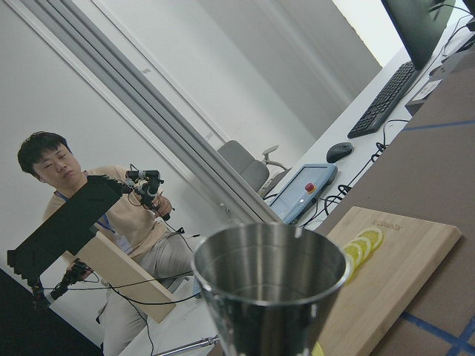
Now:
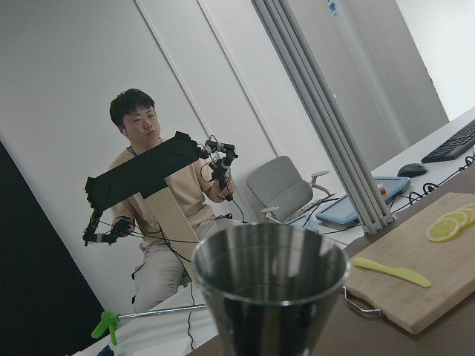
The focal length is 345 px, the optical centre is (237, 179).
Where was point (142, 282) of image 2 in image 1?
[106, 326]
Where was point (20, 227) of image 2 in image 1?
out of view
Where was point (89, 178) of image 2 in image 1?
[9, 251]
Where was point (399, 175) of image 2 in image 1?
[328, 158]
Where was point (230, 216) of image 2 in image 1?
[182, 230]
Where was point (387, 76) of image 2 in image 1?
[311, 34]
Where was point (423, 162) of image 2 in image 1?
[349, 137]
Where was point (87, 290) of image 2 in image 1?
[69, 330]
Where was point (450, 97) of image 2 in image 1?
[376, 43]
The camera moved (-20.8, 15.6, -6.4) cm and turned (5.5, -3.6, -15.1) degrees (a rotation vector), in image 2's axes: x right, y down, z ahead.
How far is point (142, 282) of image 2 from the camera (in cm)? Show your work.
Same point in image 1: (106, 326)
Lens distortion: small
Without the rotation = (106, 326) rotated by (-5.5, 3.6, 15.1) degrees = (87, 324)
Disparity in x = 87 - 142 = -55 px
Pixels from centre = 87 - 237 = -150 px
Depth = (focal length * move right - pixels from centre * move ahead) / disparity = (345 * (-20.8) - (-150) * (-6.4)) / (-55) = (-7176 - 960) / (-55) = -8136 / (-55) = 147.9 cm
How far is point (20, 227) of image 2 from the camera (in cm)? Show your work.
Same point in image 1: out of view, so can't triangulate
Depth by eye: about 219.8 cm
